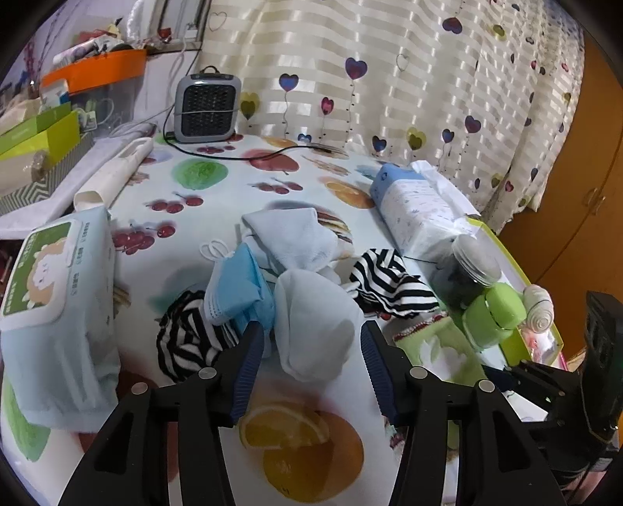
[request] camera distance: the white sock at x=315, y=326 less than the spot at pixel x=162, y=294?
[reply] Yep
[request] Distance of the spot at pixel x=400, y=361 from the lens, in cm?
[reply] Approximately 8.4 cm.
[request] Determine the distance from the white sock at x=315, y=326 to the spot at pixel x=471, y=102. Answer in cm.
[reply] My estimate is 88.3 cm.
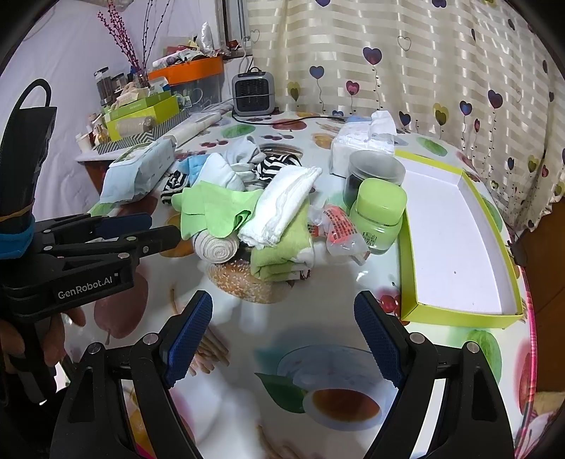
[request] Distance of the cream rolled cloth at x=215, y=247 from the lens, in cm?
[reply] Approximately 18.0 cm.
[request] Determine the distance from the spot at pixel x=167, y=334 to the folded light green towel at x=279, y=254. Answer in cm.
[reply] My estimate is 11.6 cm.
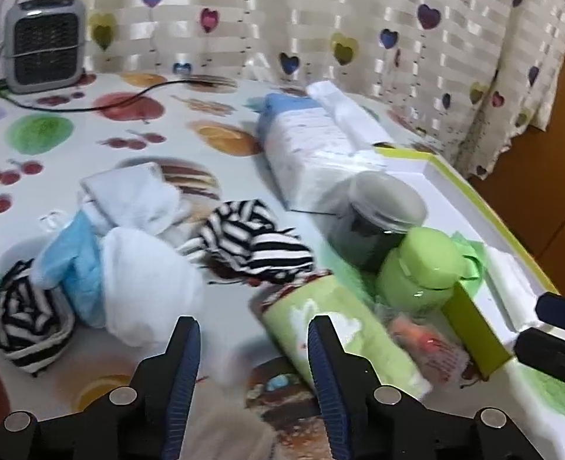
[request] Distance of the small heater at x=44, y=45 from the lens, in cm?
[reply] Approximately 36.2 cm.
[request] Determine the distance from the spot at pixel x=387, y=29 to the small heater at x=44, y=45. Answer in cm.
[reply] My estimate is 65.5 cm.
